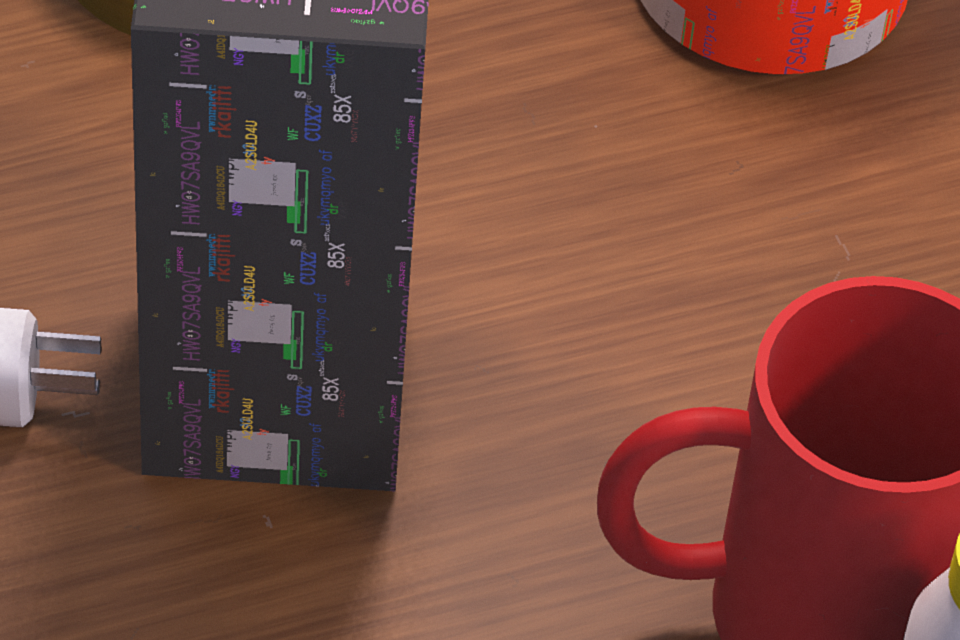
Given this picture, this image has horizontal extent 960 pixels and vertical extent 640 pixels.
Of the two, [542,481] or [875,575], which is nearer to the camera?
[875,575]

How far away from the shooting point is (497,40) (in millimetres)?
1169

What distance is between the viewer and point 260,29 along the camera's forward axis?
0.914 meters

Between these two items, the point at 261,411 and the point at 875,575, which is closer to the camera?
the point at 875,575

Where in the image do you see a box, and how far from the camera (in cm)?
[275, 235], 97.3 cm

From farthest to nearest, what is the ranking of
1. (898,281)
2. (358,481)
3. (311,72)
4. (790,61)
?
(790,61)
(358,481)
(898,281)
(311,72)

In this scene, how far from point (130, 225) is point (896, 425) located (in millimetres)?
241

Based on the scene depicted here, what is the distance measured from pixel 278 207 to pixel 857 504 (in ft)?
0.542

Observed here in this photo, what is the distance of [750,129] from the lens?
115.2cm

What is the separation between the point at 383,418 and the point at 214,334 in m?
0.057

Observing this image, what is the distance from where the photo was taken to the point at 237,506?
41.57 inches

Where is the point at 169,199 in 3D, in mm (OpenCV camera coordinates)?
(-79, -31, 963)

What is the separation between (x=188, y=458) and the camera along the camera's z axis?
1.052m

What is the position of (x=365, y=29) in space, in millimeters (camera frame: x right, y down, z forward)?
(-28, -71, 916)

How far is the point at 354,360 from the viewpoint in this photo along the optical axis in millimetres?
1014

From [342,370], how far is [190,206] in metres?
0.077

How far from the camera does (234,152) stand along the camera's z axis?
948 millimetres

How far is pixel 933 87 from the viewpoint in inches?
45.95
